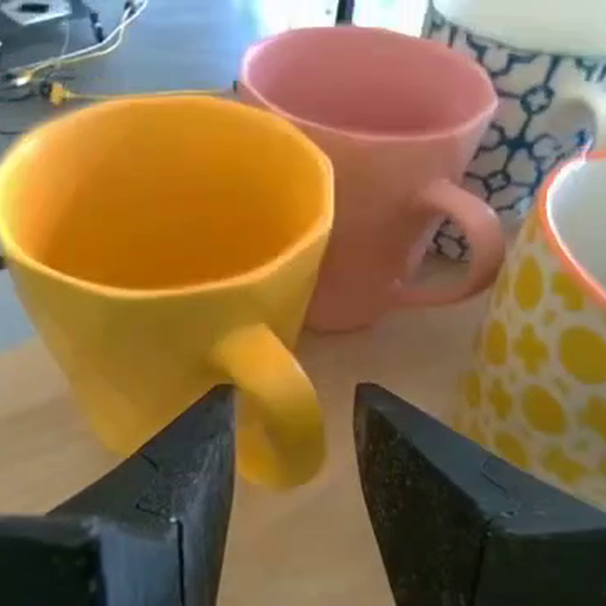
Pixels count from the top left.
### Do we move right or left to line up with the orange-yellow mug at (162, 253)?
Left

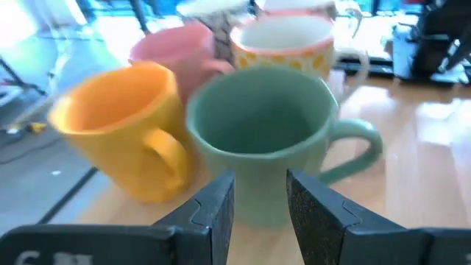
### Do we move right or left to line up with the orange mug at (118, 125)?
Left

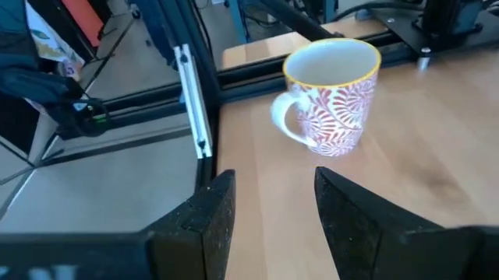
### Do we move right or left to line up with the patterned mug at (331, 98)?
Right

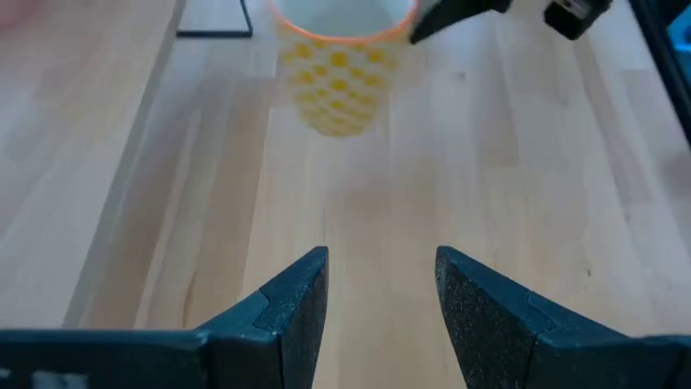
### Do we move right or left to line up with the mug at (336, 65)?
Left

